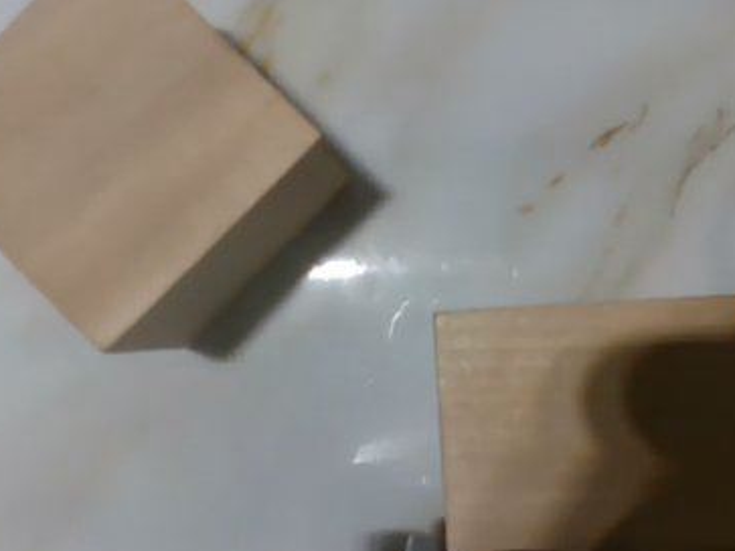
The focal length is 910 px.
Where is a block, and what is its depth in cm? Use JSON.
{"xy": [112, 144], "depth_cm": 17.7}
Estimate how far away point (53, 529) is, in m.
0.236
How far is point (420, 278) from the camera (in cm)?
23.5
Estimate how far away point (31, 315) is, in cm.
23.6
